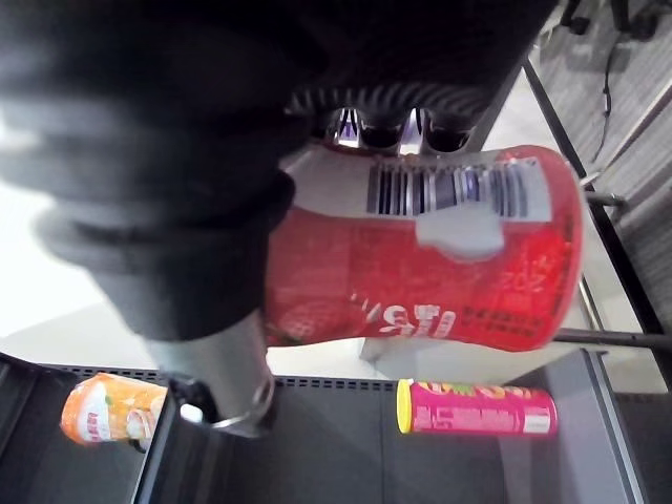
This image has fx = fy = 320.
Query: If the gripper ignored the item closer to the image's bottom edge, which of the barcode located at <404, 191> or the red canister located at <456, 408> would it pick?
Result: The barcode.
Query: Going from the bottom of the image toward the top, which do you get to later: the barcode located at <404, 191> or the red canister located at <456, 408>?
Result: The barcode.
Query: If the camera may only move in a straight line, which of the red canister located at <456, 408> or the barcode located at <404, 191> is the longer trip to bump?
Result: The red canister.
